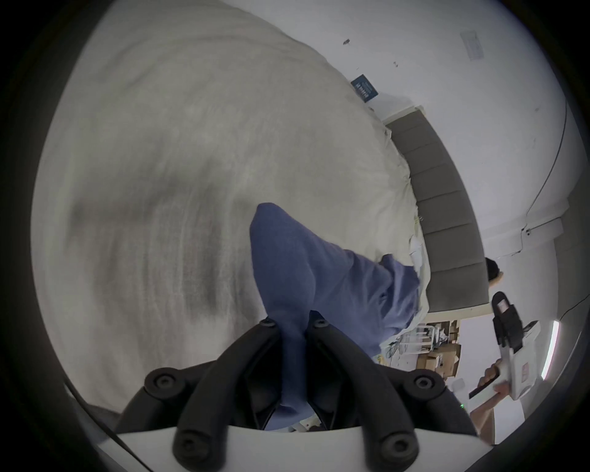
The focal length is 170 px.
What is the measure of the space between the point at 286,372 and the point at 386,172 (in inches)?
23.08

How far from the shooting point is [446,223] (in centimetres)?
54.2

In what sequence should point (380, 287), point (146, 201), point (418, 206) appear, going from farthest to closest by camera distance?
point (418, 206) → point (380, 287) → point (146, 201)

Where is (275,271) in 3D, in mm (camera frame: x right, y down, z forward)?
(-13, 23, 112)

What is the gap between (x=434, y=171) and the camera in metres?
0.616

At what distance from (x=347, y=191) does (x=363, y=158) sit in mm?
166

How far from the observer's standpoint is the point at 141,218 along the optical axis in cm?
9.0

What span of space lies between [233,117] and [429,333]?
2.767 meters

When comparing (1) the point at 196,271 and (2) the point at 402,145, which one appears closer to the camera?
(1) the point at 196,271

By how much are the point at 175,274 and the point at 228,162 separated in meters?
0.108

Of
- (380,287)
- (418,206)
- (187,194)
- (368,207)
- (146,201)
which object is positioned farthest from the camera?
(418,206)

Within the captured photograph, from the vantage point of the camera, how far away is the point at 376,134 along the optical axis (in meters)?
0.578

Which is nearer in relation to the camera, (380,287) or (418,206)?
(380,287)

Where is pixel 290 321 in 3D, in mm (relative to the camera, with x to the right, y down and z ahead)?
(-3, 49, 93)

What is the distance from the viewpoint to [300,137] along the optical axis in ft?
0.748

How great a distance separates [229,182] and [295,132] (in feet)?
0.459

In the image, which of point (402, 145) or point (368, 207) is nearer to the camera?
point (368, 207)

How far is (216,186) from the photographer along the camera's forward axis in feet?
0.440

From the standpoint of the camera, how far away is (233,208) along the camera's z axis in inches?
5.62

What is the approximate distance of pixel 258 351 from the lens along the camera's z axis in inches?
2.64

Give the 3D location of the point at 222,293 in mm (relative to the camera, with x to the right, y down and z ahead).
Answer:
(-57, 44, 123)

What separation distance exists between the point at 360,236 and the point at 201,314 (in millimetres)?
263

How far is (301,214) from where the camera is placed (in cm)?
19.9
